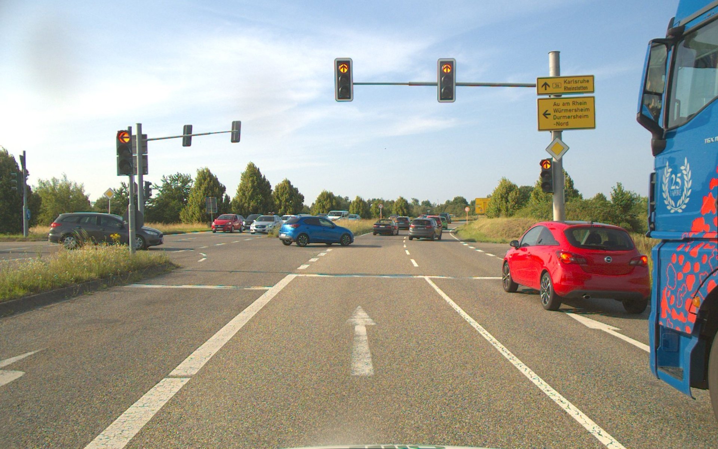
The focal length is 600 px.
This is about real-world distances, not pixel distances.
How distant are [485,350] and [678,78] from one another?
3.52m

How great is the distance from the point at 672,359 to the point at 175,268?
47.5 ft

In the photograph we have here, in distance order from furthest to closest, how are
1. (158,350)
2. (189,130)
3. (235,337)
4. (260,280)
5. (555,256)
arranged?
1. (189,130)
2. (260,280)
3. (555,256)
4. (235,337)
5. (158,350)

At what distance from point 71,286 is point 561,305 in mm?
9048

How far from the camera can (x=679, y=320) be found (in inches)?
184

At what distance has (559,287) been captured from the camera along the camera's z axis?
9931 mm

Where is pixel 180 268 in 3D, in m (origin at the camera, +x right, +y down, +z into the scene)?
(-5.30, 1.29, 17.33)

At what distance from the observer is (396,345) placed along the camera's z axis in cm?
735

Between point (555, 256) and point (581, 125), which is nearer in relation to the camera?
point (555, 256)

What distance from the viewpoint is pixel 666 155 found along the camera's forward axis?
495 centimetres

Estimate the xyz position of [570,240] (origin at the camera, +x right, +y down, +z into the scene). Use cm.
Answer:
(348, 32, 1021)

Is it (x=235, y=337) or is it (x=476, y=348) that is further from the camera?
(x=235, y=337)

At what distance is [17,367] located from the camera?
5976 mm

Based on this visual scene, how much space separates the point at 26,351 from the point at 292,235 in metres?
22.7

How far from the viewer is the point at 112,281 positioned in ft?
42.5

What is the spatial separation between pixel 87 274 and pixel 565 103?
16.3 m

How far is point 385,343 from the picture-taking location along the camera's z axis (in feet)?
24.2

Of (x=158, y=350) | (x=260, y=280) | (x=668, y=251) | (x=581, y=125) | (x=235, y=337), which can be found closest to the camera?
(x=668, y=251)

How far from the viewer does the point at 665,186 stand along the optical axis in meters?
4.99

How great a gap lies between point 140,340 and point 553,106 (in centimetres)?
1744

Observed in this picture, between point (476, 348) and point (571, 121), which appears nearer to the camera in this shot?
point (476, 348)

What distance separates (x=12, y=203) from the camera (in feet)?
167

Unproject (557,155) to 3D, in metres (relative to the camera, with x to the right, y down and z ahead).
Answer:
(6.80, -2.19, 21.37)
